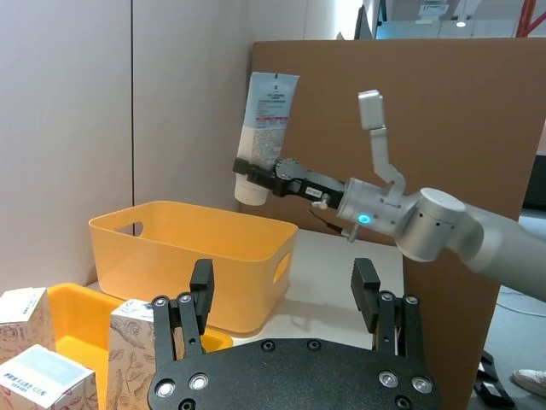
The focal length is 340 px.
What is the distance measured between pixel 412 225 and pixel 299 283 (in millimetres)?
266

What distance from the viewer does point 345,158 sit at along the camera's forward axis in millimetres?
899

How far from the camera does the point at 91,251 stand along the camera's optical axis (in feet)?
1.808

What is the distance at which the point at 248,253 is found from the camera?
634 mm

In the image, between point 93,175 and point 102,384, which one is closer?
point 102,384

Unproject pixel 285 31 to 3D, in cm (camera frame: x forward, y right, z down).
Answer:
(116.8, 4.6, -61.3)

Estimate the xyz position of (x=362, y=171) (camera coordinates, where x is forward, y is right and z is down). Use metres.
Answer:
(0.887, 0.238, -0.093)

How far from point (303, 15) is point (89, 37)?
1036 millimetres

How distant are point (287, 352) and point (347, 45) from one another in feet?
2.841

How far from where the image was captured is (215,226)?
652 millimetres

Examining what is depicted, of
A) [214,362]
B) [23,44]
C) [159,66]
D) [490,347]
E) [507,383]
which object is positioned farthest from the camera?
[490,347]

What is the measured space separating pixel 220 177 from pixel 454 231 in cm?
62.8

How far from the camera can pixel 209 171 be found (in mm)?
864

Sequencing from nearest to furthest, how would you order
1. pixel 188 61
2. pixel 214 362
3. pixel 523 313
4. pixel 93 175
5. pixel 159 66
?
1. pixel 214 362
2. pixel 93 175
3. pixel 159 66
4. pixel 188 61
5. pixel 523 313

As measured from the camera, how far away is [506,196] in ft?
2.519

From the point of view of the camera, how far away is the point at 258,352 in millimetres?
134

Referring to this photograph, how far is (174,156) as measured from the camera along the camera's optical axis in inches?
28.24

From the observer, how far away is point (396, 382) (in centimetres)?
12.2

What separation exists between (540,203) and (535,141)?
266.9cm

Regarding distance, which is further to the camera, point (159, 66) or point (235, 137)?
point (235, 137)

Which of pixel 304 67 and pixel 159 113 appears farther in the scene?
pixel 304 67

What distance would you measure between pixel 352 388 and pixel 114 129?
55.8 centimetres

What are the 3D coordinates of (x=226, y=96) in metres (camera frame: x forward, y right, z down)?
(0.874, -0.119, -0.288)
